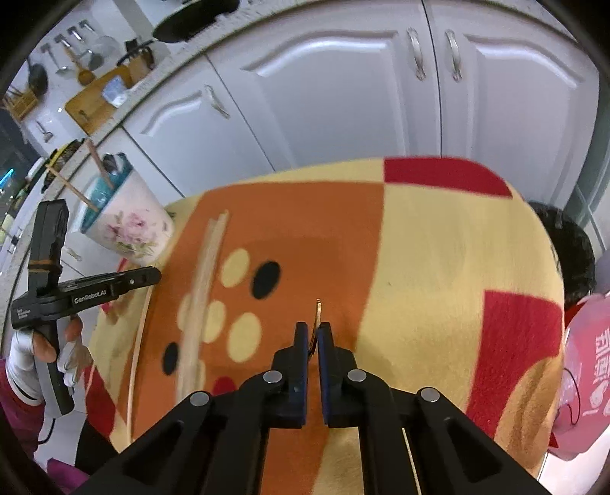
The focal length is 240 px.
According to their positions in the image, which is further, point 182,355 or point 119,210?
point 119,210

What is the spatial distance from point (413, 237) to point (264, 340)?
0.140 meters

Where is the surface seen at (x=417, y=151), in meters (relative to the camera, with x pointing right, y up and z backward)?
(0.253, 0.274, -0.448)

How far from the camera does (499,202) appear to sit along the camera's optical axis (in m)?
0.152

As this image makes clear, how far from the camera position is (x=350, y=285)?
170mm

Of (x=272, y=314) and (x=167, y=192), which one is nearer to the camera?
(x=272, y=314)

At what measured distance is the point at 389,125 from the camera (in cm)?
41.2

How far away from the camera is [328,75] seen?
0.341 metres

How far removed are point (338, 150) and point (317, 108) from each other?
124 millimetres

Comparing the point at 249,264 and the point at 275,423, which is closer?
the point at 275,423

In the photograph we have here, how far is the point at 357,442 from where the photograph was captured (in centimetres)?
11.4

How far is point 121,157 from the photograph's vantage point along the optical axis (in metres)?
0.214

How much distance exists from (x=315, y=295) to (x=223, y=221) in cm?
15.7

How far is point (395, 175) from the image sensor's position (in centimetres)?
20.8

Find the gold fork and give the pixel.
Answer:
[317,320]

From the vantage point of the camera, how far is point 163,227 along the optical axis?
0.945 feet

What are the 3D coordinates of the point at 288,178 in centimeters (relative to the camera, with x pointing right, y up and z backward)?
(-2.2, 10.9, -26.3)

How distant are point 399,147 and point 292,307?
0.470 meters
